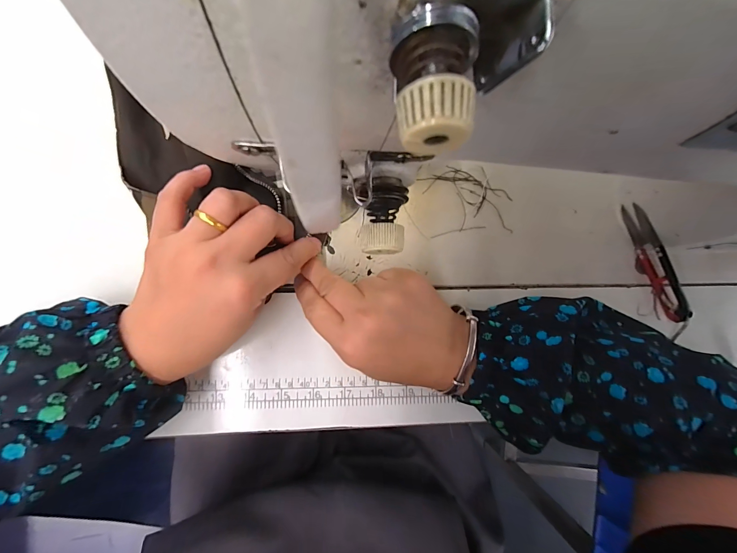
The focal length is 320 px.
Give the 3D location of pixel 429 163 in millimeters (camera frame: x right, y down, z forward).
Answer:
(52, -97, 280)

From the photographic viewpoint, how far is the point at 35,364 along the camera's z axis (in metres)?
0.179

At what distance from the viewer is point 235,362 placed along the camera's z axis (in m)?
0.262

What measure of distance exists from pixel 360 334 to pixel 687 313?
0.274 m

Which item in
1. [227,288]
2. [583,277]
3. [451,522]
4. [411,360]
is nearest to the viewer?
[227,288]

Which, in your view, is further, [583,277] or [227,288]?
[583,277]

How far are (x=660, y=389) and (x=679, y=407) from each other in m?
0.013

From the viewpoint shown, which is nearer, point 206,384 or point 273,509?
point 206,384

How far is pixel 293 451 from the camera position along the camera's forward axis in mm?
374

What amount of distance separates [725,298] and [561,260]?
0.494ft

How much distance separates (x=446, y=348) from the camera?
22.0 cm

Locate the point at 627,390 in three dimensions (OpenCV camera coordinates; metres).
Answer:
(0.167, 0.074, 0.211)

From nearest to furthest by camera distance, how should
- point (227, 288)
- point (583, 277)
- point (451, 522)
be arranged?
point (227, 288)
point (451, 522)
point (583, 277)

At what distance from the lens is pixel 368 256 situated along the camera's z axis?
0.900 ft

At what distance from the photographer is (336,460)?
1.362 feet

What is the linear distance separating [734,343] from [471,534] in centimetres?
32.7

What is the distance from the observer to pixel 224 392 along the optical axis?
259 millimetres

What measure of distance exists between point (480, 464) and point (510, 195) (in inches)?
15.51

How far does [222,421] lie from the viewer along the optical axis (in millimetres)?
256

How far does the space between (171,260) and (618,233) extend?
351 mm

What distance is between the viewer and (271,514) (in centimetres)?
28.8

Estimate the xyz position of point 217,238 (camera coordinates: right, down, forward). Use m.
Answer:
(-0.093, -0.023, 0.199)

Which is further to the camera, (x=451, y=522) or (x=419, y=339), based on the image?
(x=451, y=522)
